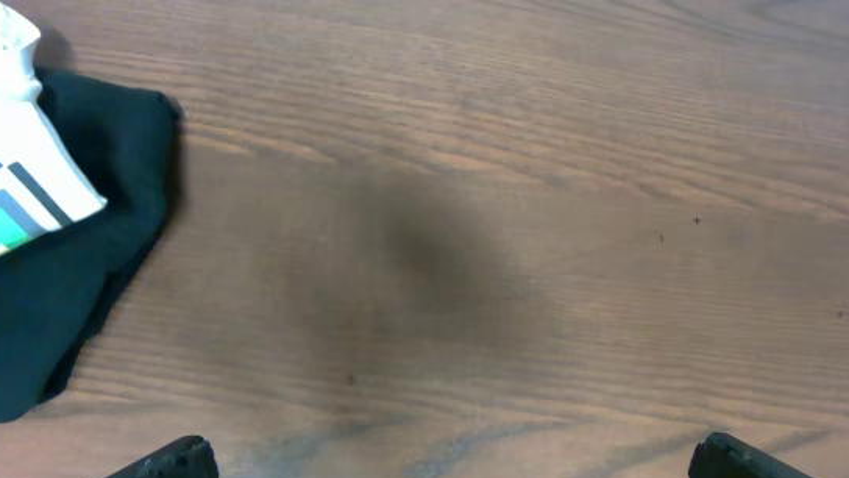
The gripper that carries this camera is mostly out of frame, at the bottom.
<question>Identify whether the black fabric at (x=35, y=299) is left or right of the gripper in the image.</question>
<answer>Left</answer>
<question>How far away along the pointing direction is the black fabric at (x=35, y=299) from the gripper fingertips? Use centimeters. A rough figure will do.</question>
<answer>17 cm</answer>
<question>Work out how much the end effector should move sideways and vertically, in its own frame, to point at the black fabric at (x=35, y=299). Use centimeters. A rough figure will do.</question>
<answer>23 cm left, 6 cm down</answer>
